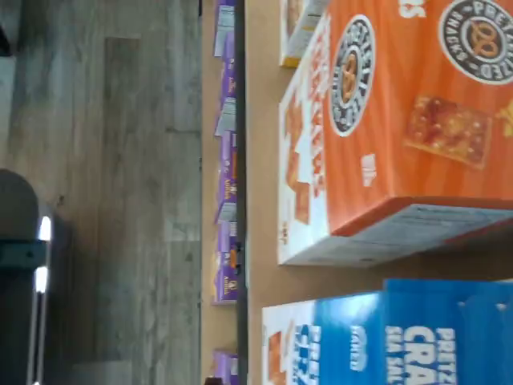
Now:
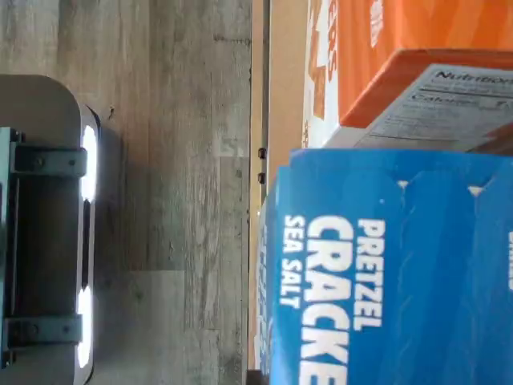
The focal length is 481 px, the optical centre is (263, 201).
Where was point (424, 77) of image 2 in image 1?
[405, 210]
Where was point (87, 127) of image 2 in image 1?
[44, 219]
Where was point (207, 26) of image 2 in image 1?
[158, 119]
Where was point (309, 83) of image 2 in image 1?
[286, 190]
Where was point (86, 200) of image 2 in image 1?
[39, 292]
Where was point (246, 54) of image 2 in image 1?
[196, 145]
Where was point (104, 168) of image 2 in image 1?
[51, 256]
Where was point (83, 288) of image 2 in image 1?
[34, 384]
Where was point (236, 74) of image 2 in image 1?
[187, 163]
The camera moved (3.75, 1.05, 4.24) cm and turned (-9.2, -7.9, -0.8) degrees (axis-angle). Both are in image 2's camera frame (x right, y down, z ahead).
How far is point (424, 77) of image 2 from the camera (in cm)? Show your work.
Match in image 1: (405, 210)
Lens distortion: small
Without the rotation = (405, 210) rotated by (9.2, 7.9, 0.8) degrees = (483, 133)
Shift in x = 483 − 424 = 59 px
Pixels from centre = 483 − 263 = 220 px
Depth = (focal length × move right − pixels from centre × move ahead) ÷ shift = (481 × 3.75 − 220 × 4.24) ÷ 59 = (1803.75 − 932.8) ÷ 59 = 870.95 ÷ 59 = 14.8 cm
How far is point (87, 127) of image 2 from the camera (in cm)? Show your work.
Match in image 1: (44, 219)
Lens distortion: small
Without the rotation = (44, 219) rotated by (9.2, 7.9, 0.8) degrees = (119, 140)
Shift in x = 119 − 87 = 32 px
Pixels from centre = 119 − 263 = -144 px
Depth = (focal length × move right − pixels from centre × move ahead) ÷ shift = (481 × 3.75 − (-144) × 4.24) ÷ 32 = (1803.75 − (-610.56)) ÷ 32 = 2414.31 ÷ 32 = 75.4 cm
